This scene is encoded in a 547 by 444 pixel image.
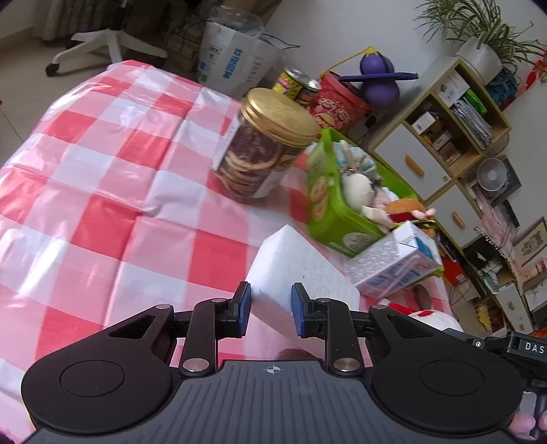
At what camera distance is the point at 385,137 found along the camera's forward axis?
3.157 ft

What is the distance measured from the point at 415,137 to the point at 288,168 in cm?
92.9

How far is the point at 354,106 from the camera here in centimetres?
96.4

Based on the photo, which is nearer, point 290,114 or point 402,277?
point 290,114

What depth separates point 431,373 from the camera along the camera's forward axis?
1.95 inches

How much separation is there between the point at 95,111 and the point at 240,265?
26.9 centimetres

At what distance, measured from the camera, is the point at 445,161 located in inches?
38.65

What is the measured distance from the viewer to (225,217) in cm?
26.4

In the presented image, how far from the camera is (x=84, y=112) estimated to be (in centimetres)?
23.1

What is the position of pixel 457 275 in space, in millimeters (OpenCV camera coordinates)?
(1120, 272, 1240)

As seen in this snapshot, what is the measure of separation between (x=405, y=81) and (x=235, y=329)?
130.8cm

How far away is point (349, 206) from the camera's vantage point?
0.30 metres

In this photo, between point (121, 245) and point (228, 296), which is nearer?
point (121, 245)

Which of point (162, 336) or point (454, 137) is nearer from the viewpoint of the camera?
point (162, 336)

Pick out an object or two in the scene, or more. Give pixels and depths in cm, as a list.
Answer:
- gold-lidded jar (263, 154): 23.8 cm
- bunny plush (359, 184): 29.2 cm
- green bin (325, 212): 29.5 cm
- tin can (296, 84): 26.9 cm
- white foam sponge (294, 270): 16.0 cm

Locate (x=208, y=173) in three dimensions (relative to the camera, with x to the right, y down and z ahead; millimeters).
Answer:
(-75, -66, 284)

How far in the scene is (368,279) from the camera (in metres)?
0.28

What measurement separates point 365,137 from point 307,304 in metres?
1.17
